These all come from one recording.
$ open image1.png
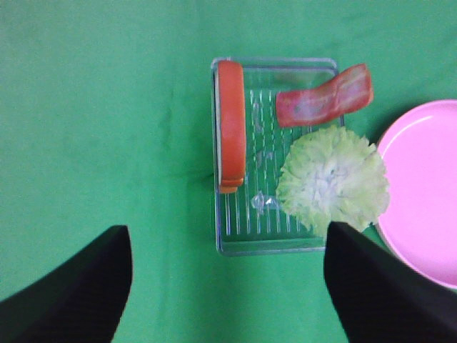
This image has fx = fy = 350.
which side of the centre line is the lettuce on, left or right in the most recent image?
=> Right.
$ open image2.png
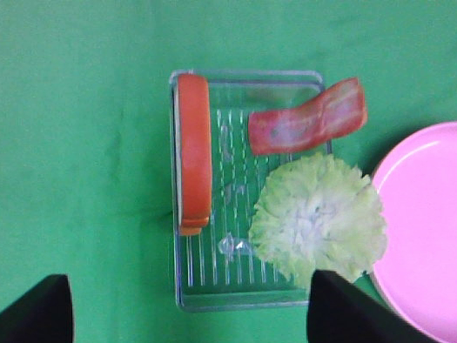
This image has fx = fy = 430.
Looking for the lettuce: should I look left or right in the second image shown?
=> Right.
